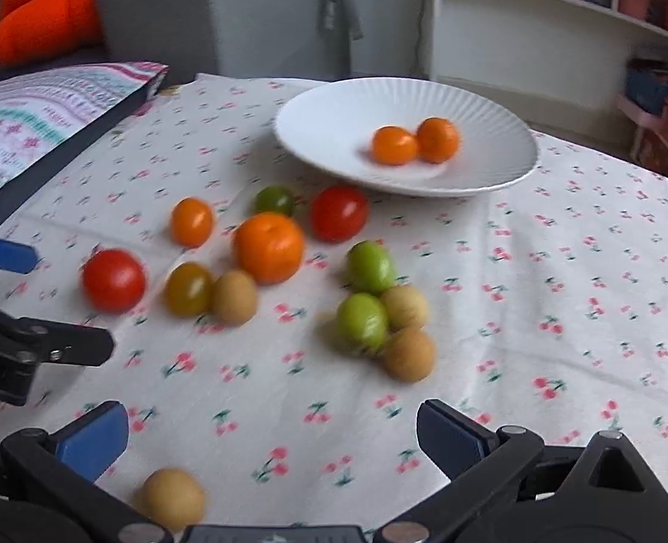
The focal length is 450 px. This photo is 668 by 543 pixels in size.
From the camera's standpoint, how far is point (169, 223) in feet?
1.008

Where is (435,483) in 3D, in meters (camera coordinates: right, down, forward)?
(0.046, 0.089, 0.173)

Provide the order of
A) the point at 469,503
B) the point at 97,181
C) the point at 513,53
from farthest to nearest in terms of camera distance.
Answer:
the point at 513,53
the point at 97,181
the point at 469,503

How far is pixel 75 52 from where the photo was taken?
1.882 ft

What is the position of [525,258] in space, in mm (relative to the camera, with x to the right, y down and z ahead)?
(131, -10, 286)

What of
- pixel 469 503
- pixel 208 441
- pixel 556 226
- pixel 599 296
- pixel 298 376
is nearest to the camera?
pixel 469 503

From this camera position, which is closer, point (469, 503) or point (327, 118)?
point (469, 503)

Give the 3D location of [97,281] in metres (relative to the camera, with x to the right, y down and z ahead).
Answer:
(-0.132, 0.004, 0.227)

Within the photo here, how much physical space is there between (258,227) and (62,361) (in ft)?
0.422

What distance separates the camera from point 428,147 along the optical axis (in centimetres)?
34.3

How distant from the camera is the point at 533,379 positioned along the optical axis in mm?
214

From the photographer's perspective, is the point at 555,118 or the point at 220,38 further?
the point at 555,118

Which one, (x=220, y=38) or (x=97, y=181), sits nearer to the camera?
(x=97, y=181)

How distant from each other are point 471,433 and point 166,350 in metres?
0.176

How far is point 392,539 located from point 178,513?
0.128 meters

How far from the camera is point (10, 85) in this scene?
0.452 m

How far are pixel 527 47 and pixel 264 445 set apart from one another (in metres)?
1.372

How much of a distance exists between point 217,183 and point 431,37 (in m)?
0.757

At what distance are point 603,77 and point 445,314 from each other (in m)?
1.344

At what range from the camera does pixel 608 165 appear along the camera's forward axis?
1.267ft

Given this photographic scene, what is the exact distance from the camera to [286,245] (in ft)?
0.809

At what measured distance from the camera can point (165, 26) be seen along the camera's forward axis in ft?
1.581

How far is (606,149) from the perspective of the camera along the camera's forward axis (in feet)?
3.897
